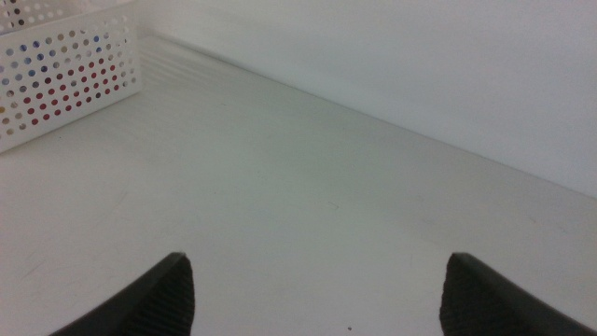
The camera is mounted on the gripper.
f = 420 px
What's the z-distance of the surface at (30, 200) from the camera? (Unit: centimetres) Looks like 49.5 cm.
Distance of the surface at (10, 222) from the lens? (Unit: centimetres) About 46.5 cm from the camera.
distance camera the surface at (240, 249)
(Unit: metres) About 0.456 m.
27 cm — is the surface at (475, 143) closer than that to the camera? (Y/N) N
